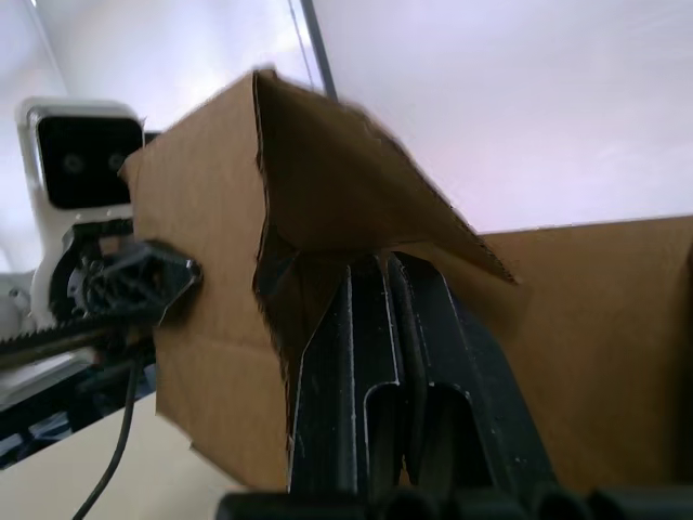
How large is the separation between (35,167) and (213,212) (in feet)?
0.399

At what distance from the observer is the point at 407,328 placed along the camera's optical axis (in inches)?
2.65

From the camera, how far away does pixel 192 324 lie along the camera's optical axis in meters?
0.126

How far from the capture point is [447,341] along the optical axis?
65 millimetres

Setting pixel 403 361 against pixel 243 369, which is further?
pixel 243 369

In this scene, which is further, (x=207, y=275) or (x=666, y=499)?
(x=207, y=275)

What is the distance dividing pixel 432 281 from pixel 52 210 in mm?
171

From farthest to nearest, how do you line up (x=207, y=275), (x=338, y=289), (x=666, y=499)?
(x=207, y=275) → (x=338, y=289) → (x=666, y=499)

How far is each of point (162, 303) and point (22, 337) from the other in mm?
54

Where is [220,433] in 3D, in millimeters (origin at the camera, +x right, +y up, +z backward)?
(-36, -50, -118)

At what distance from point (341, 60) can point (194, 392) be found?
758 millimetres

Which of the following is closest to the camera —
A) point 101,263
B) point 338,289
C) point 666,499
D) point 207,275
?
point 666,499

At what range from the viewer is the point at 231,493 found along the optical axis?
0.054 m

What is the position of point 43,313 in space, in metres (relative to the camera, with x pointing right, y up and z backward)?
(-0.130, -0.024, -0.180)

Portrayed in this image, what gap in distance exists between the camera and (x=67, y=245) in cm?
17.4

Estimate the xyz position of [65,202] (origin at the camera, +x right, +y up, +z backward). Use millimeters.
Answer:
(-119, 23, -177)

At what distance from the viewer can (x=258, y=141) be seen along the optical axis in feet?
0.238

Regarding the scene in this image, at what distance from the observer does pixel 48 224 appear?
6.91 inches

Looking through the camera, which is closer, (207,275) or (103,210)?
(207,275)

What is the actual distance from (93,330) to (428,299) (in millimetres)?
126

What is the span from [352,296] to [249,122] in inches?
1.38

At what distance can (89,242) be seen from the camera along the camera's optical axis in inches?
6.81

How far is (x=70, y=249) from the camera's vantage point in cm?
17.4
